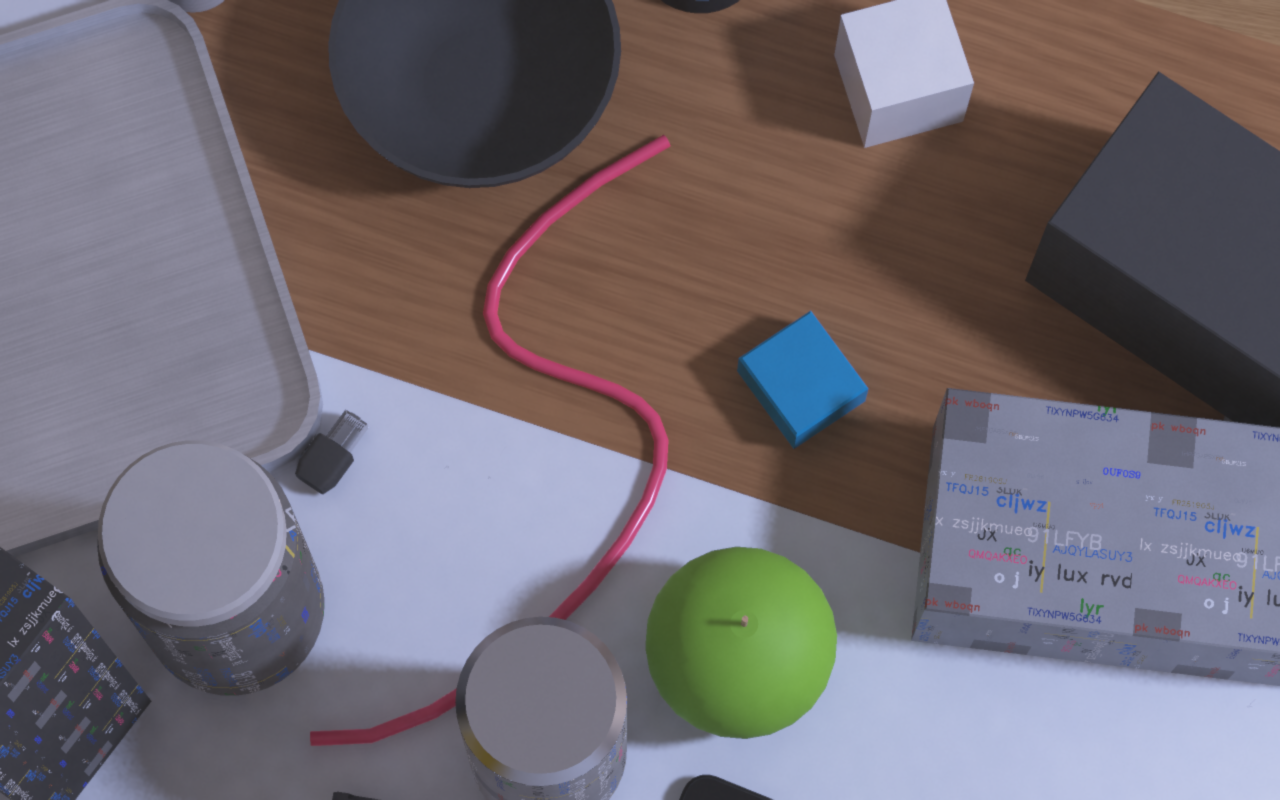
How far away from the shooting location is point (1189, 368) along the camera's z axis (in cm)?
134.4

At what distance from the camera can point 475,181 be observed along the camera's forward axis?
1348 millimetres

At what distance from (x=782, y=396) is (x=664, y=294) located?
7.6cm

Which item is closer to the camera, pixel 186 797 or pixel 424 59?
pixel 186 797

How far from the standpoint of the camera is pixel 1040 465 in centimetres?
129.5

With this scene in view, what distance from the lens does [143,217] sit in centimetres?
138.6

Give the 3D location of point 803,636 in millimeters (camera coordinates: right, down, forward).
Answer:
(66, 96, 1271)

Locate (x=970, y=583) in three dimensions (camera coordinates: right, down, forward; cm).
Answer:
(13.4, 7.5, 128.1)

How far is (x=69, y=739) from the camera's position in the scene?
1251 millimetres

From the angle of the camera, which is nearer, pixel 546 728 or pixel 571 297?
pixel 546 728

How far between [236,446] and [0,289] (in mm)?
127

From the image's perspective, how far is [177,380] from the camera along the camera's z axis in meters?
1.365

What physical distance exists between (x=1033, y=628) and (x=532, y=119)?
1.056 ft

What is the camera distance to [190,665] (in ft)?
4.158

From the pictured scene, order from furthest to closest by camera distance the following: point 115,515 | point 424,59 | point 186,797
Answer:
point 424,59
point 186,797
point 115,515

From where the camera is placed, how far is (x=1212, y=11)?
2109 mm

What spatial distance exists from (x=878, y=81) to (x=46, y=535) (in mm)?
406
